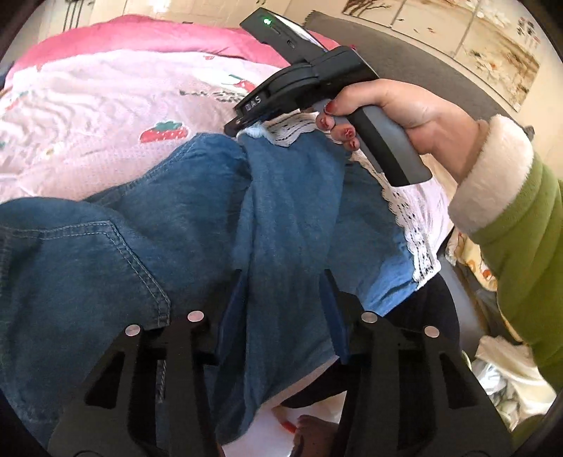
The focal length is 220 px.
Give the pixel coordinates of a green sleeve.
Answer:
(520, 239)

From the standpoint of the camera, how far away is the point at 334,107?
0.157m

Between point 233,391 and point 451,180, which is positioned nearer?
point 233,391

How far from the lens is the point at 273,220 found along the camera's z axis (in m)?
0.149

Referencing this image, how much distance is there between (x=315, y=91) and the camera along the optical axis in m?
0.147

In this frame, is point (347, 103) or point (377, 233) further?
point (377, 233)

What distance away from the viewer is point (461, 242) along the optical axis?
22.73 inches

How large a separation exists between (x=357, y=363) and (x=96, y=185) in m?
0.211

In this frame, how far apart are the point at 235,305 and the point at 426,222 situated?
348 millimetres

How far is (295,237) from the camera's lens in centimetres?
15.3

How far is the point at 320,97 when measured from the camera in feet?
0.511

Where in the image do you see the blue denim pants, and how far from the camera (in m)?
(116,253), 0.092 m

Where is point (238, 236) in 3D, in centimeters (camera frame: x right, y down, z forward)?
(-2.7, 0.8, 13.6)

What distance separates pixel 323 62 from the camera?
0.408 ft

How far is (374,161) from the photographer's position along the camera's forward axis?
175 mm

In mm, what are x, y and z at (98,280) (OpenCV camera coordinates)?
(-96, 29, 80)

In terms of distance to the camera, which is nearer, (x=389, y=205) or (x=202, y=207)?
(x=202, y=207)

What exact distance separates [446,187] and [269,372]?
69.1 centimetres

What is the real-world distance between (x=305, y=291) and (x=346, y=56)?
0.555ft
